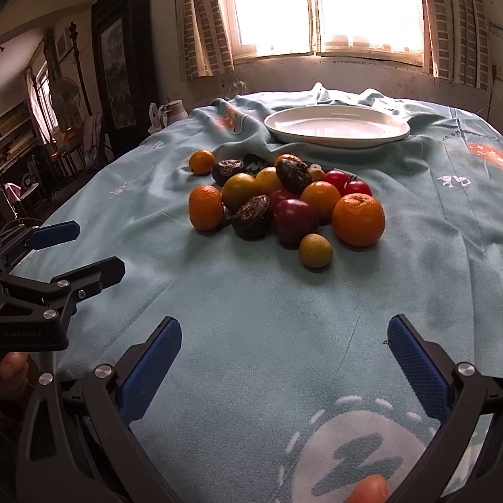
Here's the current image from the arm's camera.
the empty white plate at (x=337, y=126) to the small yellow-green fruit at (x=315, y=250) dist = 344mm
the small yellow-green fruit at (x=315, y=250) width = 25mm
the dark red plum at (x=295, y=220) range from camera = 197mm
